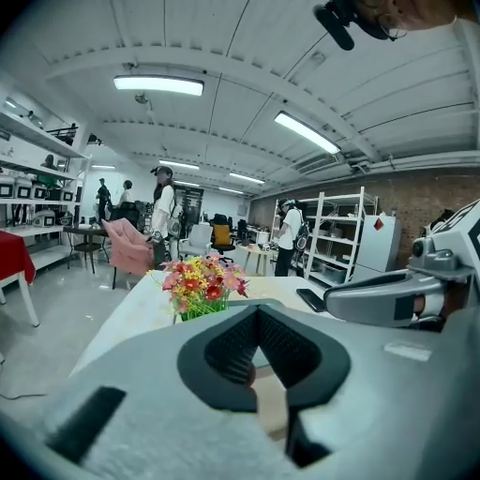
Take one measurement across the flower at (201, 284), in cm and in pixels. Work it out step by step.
Physical span ≈ 12.5 cm
Edges: (169, 293), (242, 273)
Apparent span = √((242 - 169)² + (293 - 273)²) = 76 px
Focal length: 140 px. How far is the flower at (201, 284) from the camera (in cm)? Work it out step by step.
Depth = focal length · physical span / apparent span = 140 · 12.5 / 76 = 23.0 cm
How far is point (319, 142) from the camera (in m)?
1.833
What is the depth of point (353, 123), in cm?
155.2
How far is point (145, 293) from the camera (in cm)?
37.6
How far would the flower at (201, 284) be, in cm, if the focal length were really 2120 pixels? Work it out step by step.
Depth = focal length · physical span / apparent span = 2120 · 12.5 / 76 = 348.7 cm
